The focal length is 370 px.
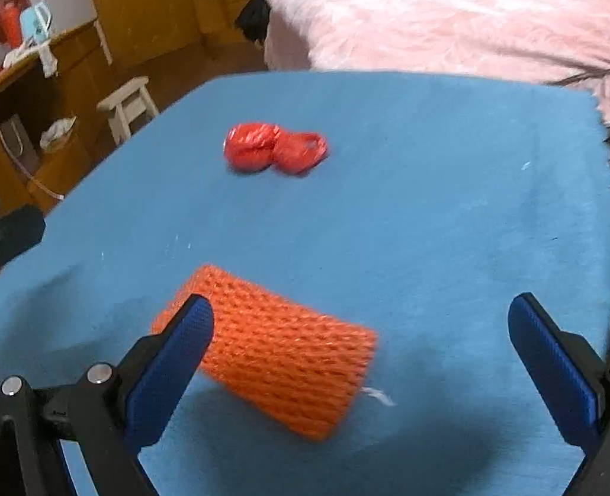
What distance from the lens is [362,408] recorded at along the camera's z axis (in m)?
0.173

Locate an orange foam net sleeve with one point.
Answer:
(278, 373)

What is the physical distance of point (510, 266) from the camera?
0.206m

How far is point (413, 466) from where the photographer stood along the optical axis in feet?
0.475

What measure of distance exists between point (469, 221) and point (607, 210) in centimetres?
12.6

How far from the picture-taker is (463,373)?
171 mm

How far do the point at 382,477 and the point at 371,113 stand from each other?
1.137ft

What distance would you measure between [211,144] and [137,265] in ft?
0.588

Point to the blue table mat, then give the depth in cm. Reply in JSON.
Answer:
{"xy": [449, 195], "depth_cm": 26.1}

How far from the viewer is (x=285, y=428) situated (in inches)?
6.83

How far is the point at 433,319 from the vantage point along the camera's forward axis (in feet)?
0.650

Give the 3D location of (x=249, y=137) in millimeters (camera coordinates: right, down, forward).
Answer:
(-51, -95, 308)

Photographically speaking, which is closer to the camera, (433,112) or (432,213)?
(432,213)

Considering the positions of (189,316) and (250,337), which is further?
(250,337)

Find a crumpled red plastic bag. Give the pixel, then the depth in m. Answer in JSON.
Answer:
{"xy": [272, 148], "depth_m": 0.315}

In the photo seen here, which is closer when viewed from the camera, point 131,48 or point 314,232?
point 314,232

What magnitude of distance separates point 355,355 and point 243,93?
0.428m

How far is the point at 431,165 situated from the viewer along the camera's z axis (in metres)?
0.291

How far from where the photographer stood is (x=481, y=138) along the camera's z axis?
302 millimetres

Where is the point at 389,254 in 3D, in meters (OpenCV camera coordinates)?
(0.056, 0.005, 0.238)
